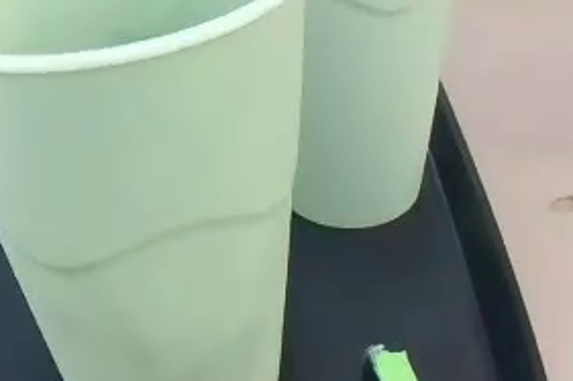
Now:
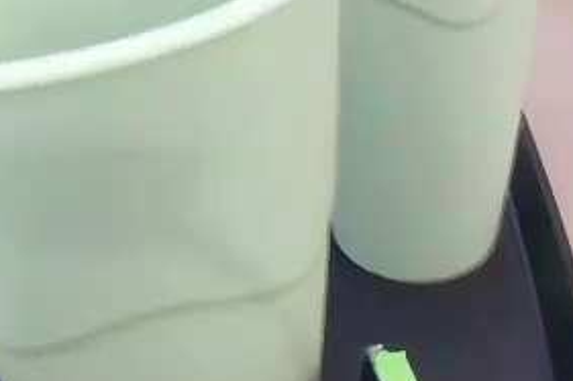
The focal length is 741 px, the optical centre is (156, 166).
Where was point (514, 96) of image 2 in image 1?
[434, 70]
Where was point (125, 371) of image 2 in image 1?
[155, 282]
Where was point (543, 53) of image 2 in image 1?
[460, 33]
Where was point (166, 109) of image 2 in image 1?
[202, 79]
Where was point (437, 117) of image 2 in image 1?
[371, 88]
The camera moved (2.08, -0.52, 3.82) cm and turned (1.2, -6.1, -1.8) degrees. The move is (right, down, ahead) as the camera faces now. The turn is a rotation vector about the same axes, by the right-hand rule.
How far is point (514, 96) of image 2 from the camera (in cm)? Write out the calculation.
In image 1: (434, 70)
Lens distortion: too large to triangulate
Depth by eye ~ 21.6 cm
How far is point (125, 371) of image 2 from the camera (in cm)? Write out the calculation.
In image 1: (155, 282)
Lens distortion: too large to triangulate
Depth by eye ~ 11.8 cm
